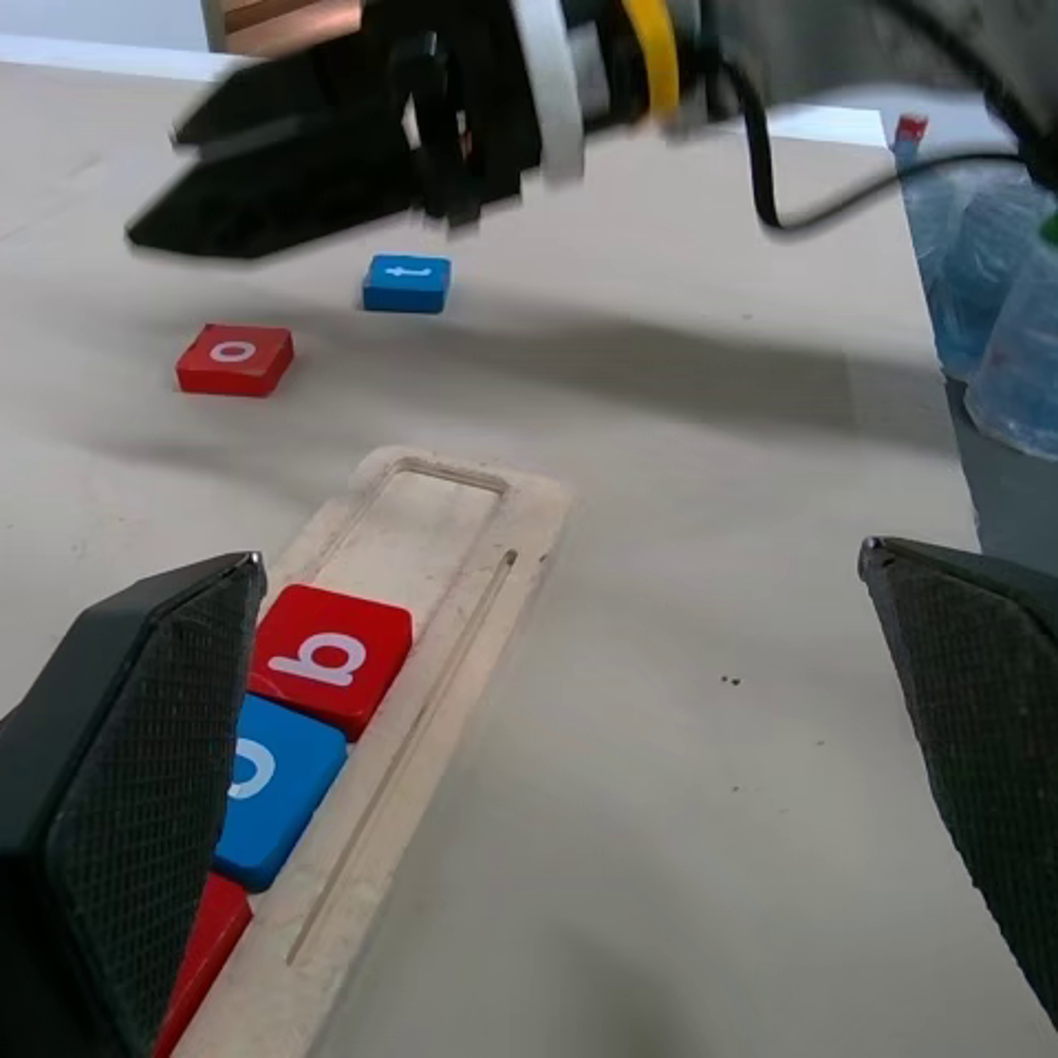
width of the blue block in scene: 33 mm
